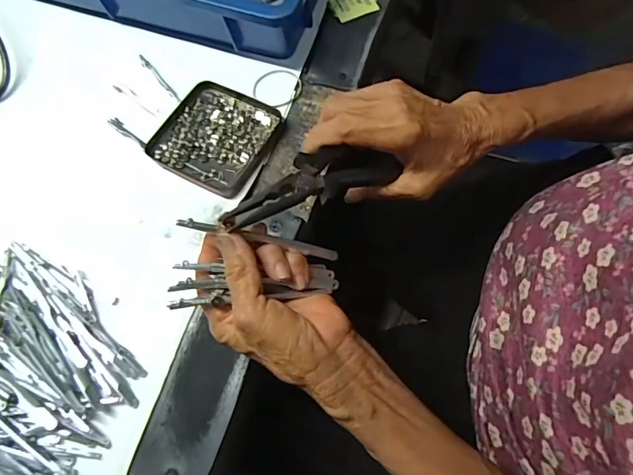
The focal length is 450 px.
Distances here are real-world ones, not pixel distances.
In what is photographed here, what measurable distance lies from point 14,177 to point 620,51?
4.764 feet

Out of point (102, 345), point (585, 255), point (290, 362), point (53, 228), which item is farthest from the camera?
point (53, 228)

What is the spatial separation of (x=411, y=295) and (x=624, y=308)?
358 mm

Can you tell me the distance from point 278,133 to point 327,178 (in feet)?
0.439

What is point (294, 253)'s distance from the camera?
28.7 cm

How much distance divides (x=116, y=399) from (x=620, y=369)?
0.317m

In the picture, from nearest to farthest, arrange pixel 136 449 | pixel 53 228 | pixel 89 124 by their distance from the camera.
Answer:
pixel 136 449
pixel 53 228
pixel 89 124

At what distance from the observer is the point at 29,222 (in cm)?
40.2

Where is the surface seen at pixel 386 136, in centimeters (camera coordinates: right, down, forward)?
(4.5, -6.5, 28.9)

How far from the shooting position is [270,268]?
0.909 feet

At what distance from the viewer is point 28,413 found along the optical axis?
0.318 m

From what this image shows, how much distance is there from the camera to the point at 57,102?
1.502ft

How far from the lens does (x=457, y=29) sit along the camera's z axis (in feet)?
4.517

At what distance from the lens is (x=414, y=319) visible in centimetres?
55.3

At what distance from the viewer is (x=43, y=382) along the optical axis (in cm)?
32.6

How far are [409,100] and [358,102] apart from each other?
0.113 feet

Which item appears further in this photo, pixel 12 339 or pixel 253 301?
pixel 12 339

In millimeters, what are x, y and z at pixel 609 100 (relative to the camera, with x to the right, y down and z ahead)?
(219, -102, 333)

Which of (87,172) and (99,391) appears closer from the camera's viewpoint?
(99,391)

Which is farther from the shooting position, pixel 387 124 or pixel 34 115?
pixel 34 115

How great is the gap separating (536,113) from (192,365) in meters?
0.312

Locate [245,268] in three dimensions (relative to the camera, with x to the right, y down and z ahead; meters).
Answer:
(-0.042, 0.018, 0.266)

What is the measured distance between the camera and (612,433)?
8.58 inches
